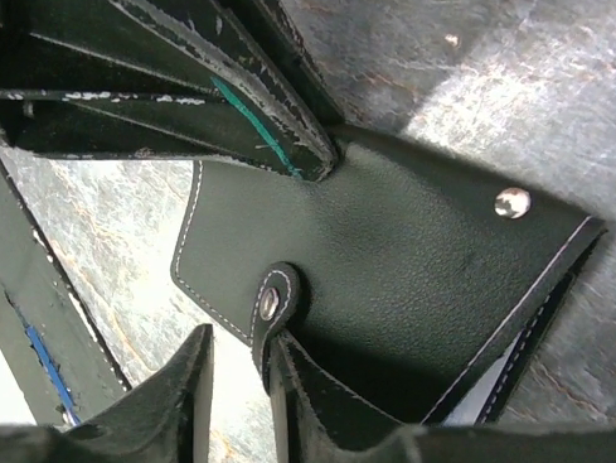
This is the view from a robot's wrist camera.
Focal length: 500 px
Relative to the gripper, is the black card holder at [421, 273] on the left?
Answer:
No
